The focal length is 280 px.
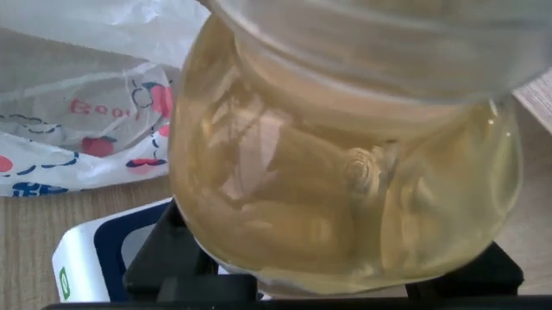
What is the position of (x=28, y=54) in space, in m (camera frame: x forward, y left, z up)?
(0.255, 0.227, 0.090)

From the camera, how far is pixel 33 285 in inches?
6.77

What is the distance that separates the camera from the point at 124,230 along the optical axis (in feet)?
0.54

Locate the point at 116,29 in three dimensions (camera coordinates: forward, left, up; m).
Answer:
(0.291, 0.166, 0.129)

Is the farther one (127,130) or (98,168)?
(127,130)

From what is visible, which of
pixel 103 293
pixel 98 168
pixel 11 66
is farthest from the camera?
pixel 11 66

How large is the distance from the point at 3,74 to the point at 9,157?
0.13 metres

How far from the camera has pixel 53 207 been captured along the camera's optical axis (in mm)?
202

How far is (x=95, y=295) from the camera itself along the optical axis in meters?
0.14

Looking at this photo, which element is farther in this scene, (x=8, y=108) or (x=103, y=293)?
(x=8, y=108)

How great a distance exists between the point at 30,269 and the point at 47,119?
12.5 cm

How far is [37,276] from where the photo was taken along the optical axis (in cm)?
17.5

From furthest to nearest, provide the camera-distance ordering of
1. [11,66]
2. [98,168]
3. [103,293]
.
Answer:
[11,66]
[98,168]
[103,293]

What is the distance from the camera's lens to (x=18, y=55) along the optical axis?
9.84 inches

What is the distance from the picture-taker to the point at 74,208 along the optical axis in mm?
208

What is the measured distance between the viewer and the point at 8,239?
178 mm

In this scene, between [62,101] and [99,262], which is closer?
[99,262]

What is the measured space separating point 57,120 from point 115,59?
0.10 metres

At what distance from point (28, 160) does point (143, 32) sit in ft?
0.64

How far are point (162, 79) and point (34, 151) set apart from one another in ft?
0.60

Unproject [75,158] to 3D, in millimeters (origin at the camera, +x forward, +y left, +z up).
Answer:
(175, 126, -4)

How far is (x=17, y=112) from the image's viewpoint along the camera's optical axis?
8.92 inches

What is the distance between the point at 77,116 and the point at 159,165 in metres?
0.11
